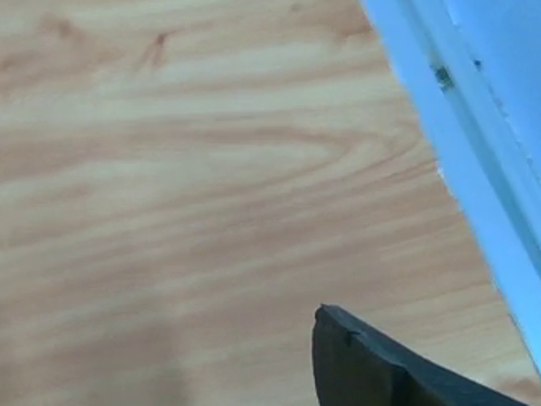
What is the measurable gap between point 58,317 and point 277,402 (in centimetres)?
8.1

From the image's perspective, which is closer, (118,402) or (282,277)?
(118,402)

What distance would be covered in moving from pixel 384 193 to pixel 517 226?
3.03 inches

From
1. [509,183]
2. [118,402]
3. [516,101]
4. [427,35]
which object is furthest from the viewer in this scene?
[516,101]

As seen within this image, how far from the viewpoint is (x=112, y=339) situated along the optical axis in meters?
0.226

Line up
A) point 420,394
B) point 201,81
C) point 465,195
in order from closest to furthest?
point 420,394 → point 201,81 → point 465,195

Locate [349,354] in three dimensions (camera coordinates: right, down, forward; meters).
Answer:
(0.014, 0.027, 0.127)

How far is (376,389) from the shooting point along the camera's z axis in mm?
113

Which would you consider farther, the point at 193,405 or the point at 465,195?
the point at 465,195

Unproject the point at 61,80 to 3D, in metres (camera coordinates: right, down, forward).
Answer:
(-0.082, -0.048, 0.260)

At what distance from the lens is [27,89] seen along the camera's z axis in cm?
25.4

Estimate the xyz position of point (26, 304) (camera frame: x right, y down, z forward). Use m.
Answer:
(-0.082, 0.034, 0.220)

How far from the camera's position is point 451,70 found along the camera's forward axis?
0.362 meters

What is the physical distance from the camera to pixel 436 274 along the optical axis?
28.3 centimetres

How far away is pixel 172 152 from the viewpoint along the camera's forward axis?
0.265 meters

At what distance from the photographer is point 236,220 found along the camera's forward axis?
0.860 ft

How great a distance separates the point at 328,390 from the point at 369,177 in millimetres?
161

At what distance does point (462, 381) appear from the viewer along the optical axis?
108mm

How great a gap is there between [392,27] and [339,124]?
0.077 metres

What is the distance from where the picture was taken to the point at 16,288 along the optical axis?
0.222m

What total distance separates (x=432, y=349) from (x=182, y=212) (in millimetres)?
107

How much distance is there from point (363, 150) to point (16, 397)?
0.556ft

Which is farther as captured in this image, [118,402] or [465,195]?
[465,195]
